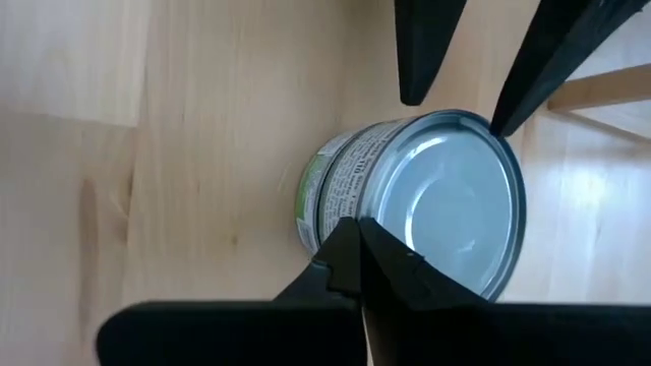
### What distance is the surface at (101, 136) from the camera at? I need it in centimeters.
Approximately 13.6 centimeters.

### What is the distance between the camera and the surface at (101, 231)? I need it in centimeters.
Looks like 13.8 centimeters.

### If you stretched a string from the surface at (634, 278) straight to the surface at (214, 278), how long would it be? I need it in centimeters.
roughly 36.7 centimeters

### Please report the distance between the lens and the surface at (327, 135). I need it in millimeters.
It's about 175 millimeters away.

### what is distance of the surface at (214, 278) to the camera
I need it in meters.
About 0.156 meters from the camera.

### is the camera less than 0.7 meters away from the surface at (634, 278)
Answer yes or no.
yes

